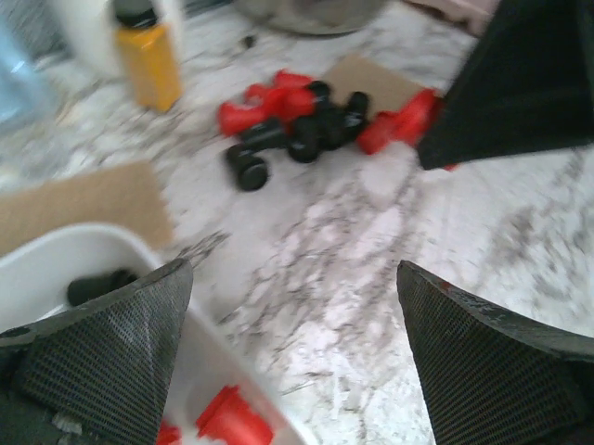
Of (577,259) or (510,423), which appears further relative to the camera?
(577,259)

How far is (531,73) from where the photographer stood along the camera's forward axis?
15.1cm

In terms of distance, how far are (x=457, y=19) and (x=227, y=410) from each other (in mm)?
611

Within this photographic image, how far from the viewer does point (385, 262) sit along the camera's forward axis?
0.319 meters

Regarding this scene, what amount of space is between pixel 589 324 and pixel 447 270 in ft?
0.405

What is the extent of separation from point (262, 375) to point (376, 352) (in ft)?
0.288

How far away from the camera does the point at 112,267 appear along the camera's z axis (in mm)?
268

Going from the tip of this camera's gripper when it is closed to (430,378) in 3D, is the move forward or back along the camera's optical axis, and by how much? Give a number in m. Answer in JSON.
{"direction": "back", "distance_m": 0.037}

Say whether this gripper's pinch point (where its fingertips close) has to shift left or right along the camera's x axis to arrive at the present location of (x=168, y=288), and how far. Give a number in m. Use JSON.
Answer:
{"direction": "left", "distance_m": 0.038}

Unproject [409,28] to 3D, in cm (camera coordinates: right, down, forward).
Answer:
(16.9, -29.3, 53.9)

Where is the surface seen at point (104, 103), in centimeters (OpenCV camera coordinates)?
(-21.3, -13.3, 39.8)

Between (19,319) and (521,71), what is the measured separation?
0.332m

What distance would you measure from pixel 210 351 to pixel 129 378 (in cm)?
17.1

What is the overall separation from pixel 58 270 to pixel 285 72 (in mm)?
293

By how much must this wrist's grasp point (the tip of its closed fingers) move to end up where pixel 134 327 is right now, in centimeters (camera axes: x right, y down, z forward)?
(-3.9, 1.1, -5.0)

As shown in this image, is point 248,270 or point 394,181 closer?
point 248,270

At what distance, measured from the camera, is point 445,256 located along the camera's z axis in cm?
32.8

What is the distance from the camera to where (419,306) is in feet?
0.404

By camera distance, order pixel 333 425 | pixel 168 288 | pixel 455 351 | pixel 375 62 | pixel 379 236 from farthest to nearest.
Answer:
1. pixel 375 62
2. pixel 379 236
3. pixel 333 425
4. pixel 168 288
5. pixel 455 351

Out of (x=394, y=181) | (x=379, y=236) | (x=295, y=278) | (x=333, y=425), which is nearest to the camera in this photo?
(x=333, y=425)

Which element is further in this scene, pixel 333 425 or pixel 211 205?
pixel 211 205

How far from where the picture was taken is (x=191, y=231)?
0.320 metres

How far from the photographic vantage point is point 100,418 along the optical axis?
84mm

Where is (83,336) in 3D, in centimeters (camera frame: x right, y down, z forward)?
(-4.6, 2.4, 7.7)

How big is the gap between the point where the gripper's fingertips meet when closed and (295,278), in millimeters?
157

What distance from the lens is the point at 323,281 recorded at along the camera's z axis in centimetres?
30.5

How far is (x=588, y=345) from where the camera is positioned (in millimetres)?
67
